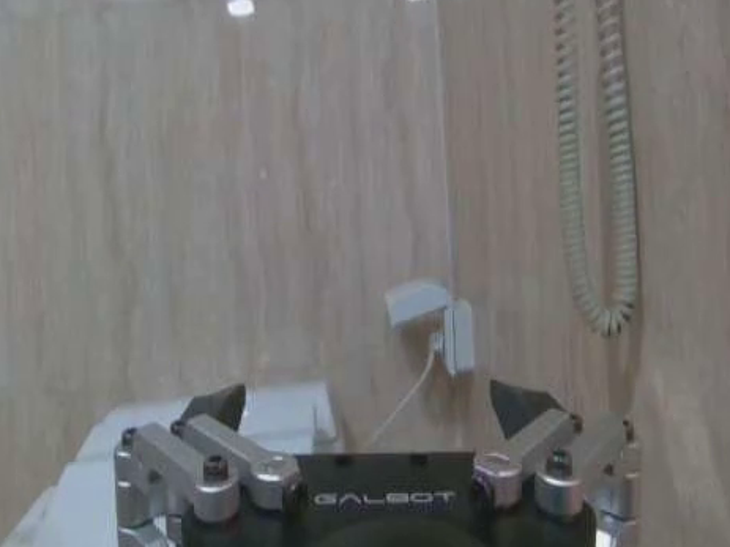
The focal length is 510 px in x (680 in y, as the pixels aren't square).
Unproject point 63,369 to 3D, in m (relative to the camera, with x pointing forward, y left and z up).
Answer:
(0.816, 0.491, -0.117)

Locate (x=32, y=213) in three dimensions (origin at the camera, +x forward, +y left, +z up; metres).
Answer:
(0.806, 0.543, 0.073)

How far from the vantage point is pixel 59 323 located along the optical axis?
813 millimetres

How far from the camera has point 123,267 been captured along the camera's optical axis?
81.3cm

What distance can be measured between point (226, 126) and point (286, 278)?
8.20 inches

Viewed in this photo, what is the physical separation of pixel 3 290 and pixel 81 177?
0.19 metres

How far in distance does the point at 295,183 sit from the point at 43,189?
0.41 meters

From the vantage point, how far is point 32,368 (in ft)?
2.68

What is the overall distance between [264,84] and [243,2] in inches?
4.15

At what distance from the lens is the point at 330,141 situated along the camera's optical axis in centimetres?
81.5

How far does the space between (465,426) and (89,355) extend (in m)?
0.63

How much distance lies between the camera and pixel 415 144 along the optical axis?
32.14 inches

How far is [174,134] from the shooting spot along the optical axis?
809mm

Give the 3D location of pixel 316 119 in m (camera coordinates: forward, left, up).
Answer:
(0.812, 0.079, 0.188)

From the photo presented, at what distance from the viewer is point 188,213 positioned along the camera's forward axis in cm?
81.3

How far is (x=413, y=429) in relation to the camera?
0.85 metres

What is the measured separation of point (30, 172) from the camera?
31.64 inches

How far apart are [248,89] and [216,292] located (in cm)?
25.2
